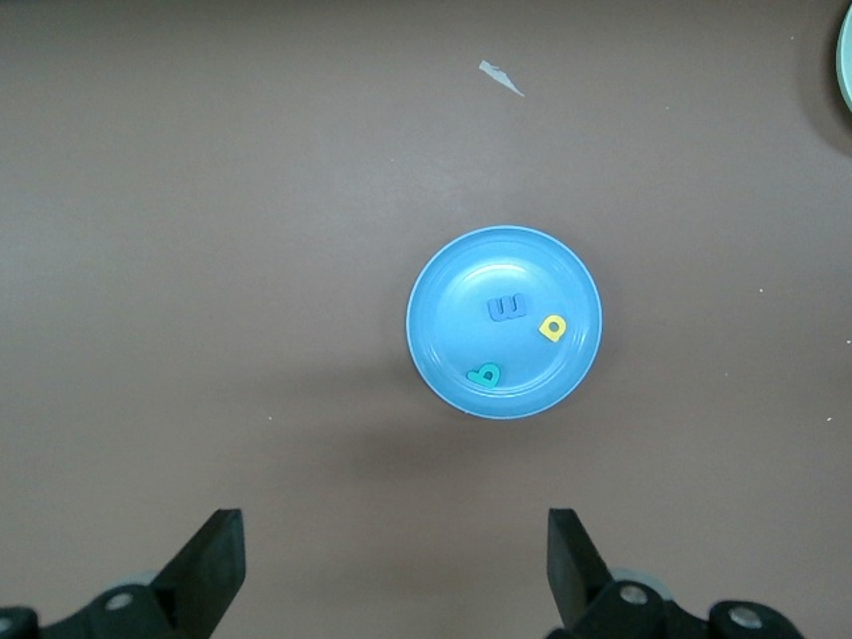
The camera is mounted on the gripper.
From the viewpoint of this photo, the blue plate seen at 503,322 is 21.3 in away.
For the fingers to line up with the blue plate seen at 503,322, the hand should shift 3.4 in right.
The up/down offset of the blue plate seen at 503,322 from the tool axis, in the tool frame, is 1.2 in up.
